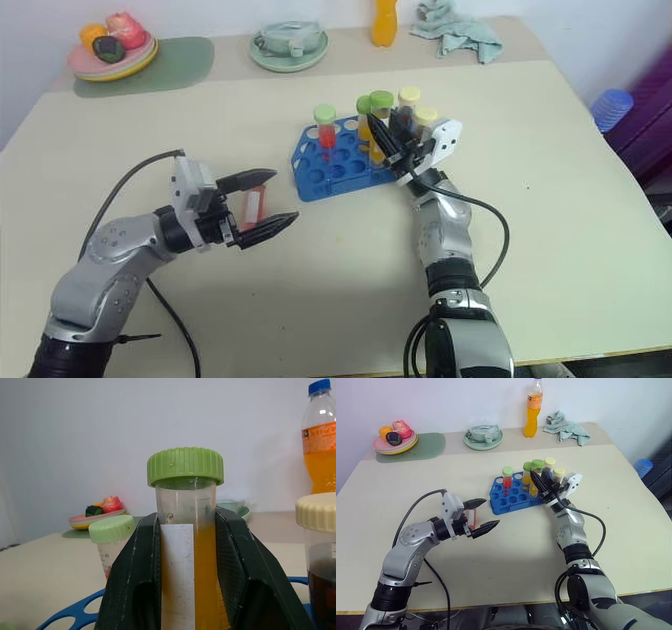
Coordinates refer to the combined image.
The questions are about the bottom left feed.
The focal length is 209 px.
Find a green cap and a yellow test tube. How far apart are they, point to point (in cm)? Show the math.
Green cap: pixel (185, 466), depth ≈ 7.7 cm
Yellow test tube: pixel (202, 551), depth ≈ 8.2 cm
Gap across the image ≈ 3.3 cm
Depth gap = 8.2 − 7.7 = 0.5 cm
Straight-line distance = √(gap across the image² + depth gap²) = √(3.3² + 0.5²) = 3.3 cm
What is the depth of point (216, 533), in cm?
8.6
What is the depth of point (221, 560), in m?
0.080
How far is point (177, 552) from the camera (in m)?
0.079
